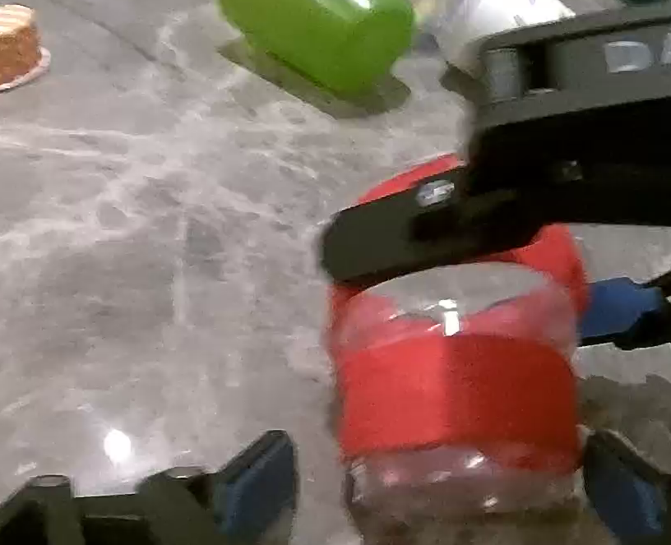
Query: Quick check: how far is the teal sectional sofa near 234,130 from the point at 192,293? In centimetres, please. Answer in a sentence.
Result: I can't answer that: there isn't a teal sectional sofa in the photo.
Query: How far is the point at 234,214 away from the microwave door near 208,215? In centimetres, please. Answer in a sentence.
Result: The camera can't see the microwave door from here.
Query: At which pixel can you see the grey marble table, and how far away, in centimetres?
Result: 67,245, 20.2 centimeters
